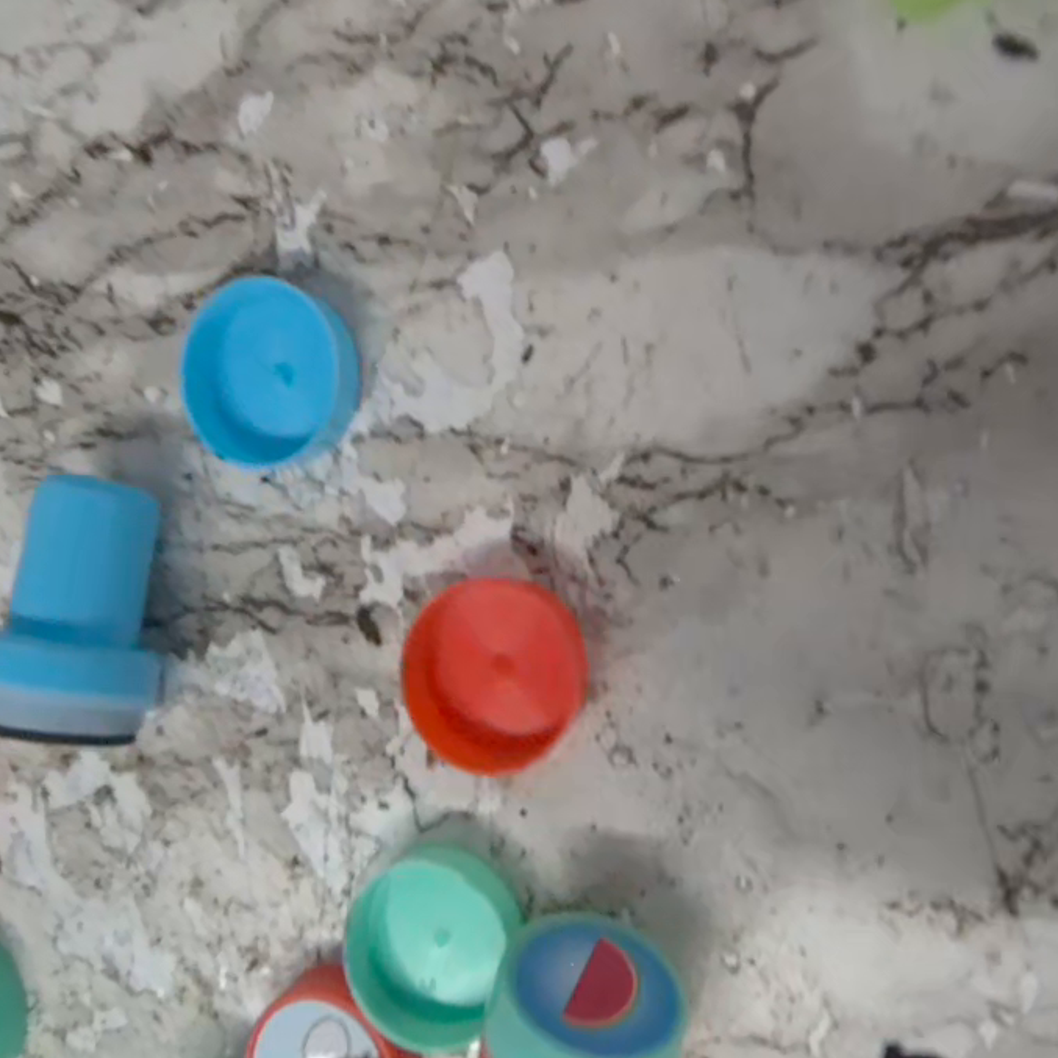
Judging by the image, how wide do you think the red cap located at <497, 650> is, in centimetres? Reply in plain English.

Roughly 3 cm.

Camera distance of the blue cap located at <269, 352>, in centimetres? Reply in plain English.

Approximately 16 cm.

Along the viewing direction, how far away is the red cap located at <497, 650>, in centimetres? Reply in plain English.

Depth: 15 cm.

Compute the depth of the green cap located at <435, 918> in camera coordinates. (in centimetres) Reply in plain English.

16 cm or so.

